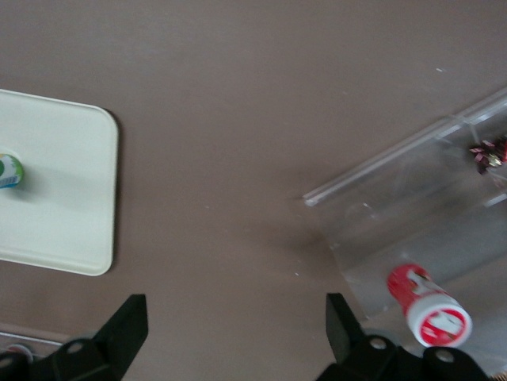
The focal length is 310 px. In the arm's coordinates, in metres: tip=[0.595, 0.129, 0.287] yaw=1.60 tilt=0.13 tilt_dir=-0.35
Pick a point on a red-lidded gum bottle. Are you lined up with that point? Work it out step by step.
Red-lidded gum bottle: at (428, 305)
Where the gripper would land: (261, 176)
Offset right in the picture ≈ 0.168 m
Offset up in the picture ≈ -0.097 m
Picture right, in the arm's axes = (cos(yaw), sin(yaw)) = (cos(1.60), sin(1.60)) = (-0.029, 1.000)
Picture up, in the arm's axes = (-sin(yaw), cos(yaw)) = (-1.000, -0.029)
Move = offset right × picture right + offset up × picture up = 0.168 × (-0.029, 1.000) + (-0.097) × (-1.000, -0.029) = (0.092, 0.171) m
New position = tip + move = (0.595, 0.129) + (0.092, 0.171) = (0.687, 0.300) m
Distance to move = √(0.092² + 0.171²) = 0.194 m
Lined up (within 0.02 m)? 0.194 ≥ 0.02, so no
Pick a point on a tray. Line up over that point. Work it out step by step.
Tray: at (64, 223)
Where the gripper would land: (261, 176)
Offset right in the picture ≈ -0.310 m
Offset up in the picture ≈ -0.071 m
Picture right, in the arm's axes = (cos(yaw), sin(yaw)) = (cos(1.60), sin(1.60)) = (-0.029, 1.000)
Picture up, in the arm's axes = (-sin(yaw), cos(yaw)) = (-1.000, -0.029)
Move = offset right × picture right + offset up × picture up = -0.310 × (-0.029, 1.000) + (-0.071) × (-1.000, -0.029) = (0.080, -0.308) m
New position = tip + move = (0.595, 0.129) + (0.080, -0.308) = (0.675, -0.179) m
Distance to move = √(0.080² + (-0.308)²) = 0.318 m
Lined up already (within 0.02 m)? 0.318 ≥ 0.02, so no
